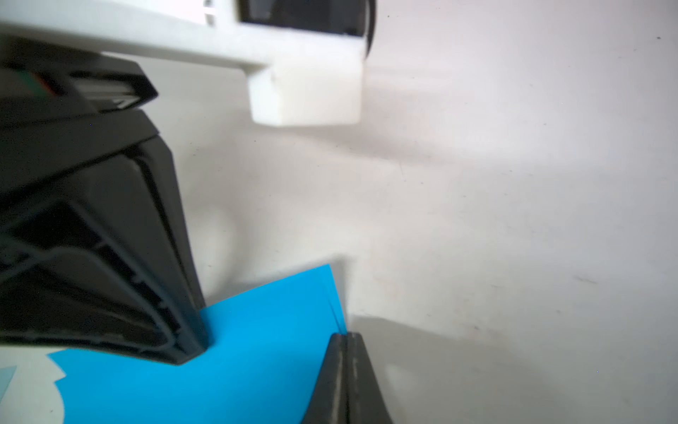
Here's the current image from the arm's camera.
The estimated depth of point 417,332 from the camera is 10 cm.
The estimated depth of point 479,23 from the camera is 23 cm.
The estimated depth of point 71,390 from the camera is 10 cm.
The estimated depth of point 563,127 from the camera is 15 cm.
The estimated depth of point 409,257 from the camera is 12 cm.
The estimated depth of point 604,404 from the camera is 8 cm.
